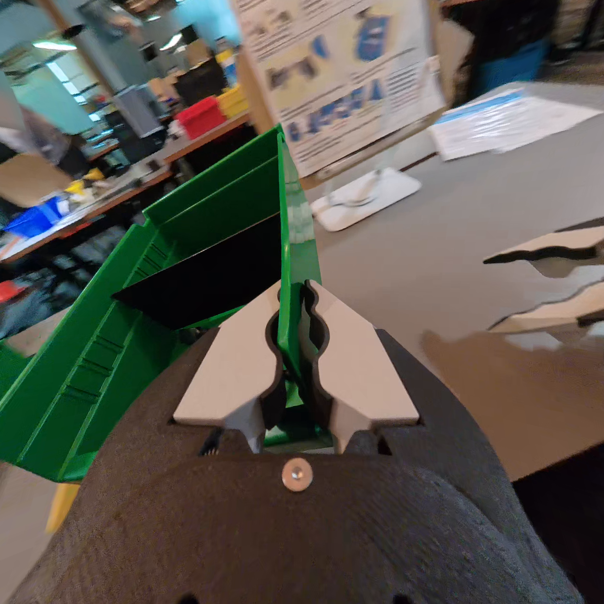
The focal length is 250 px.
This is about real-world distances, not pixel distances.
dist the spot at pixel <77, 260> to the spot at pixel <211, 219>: 2357 millimeters
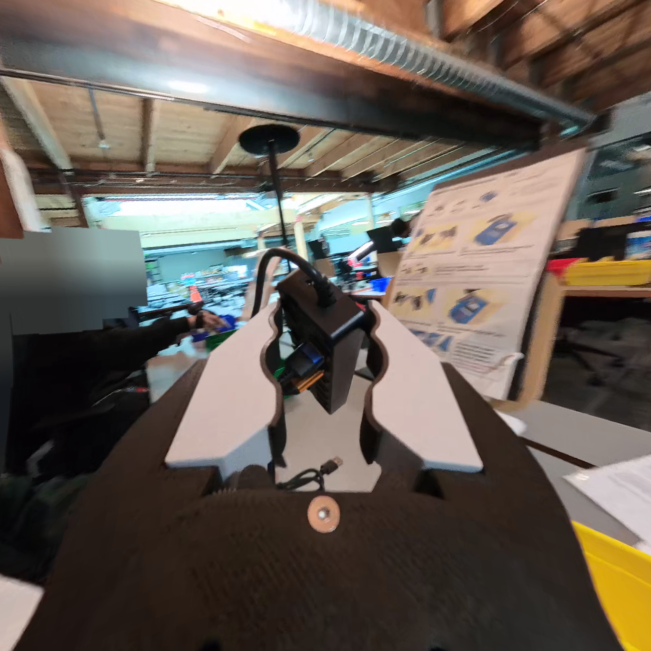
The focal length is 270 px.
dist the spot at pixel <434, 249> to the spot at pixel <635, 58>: 6457 millimeters
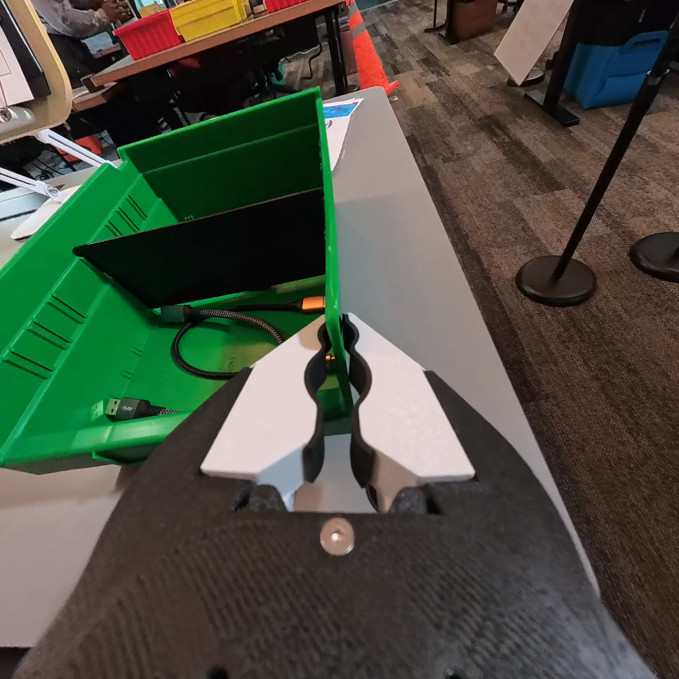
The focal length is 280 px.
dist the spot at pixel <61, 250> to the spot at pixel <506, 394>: 323 millimeters
